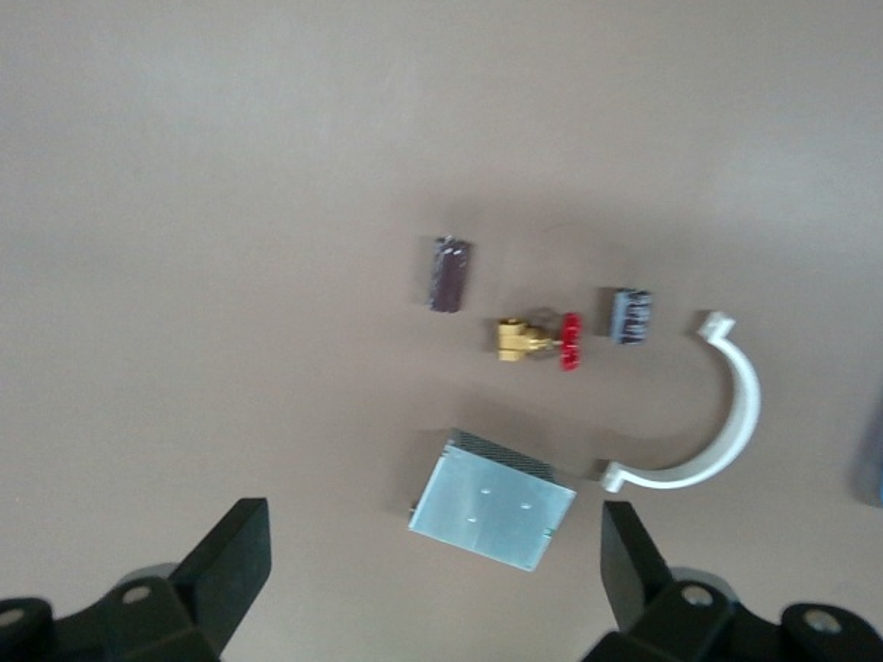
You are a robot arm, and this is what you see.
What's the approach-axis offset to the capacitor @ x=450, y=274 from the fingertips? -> About 13.0 in.
